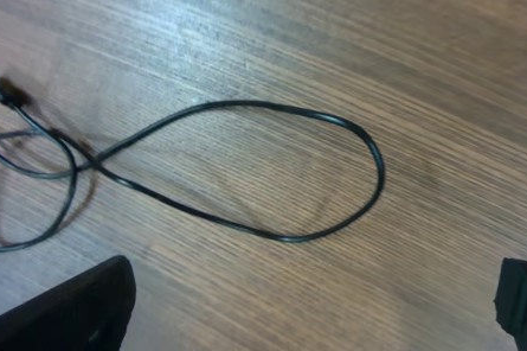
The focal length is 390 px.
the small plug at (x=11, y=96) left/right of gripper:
left
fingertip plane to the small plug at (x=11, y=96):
0.149 m
